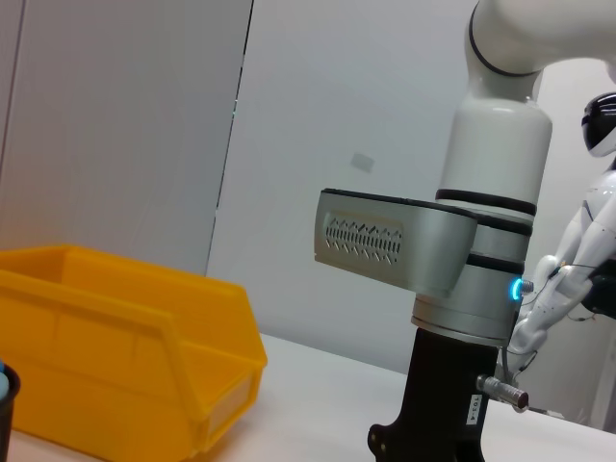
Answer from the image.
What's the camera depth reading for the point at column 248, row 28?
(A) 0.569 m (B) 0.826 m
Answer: B
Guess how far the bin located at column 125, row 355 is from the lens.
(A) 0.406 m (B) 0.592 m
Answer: A
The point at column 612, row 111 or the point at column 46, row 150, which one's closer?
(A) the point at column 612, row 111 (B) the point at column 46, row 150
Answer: B
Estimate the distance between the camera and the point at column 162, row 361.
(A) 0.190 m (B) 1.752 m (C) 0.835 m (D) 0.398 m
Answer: D
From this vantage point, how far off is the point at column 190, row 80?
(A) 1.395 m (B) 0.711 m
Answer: B
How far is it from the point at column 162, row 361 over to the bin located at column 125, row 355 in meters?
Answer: 0.028 m
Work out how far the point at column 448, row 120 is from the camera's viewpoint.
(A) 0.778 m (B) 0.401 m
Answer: A
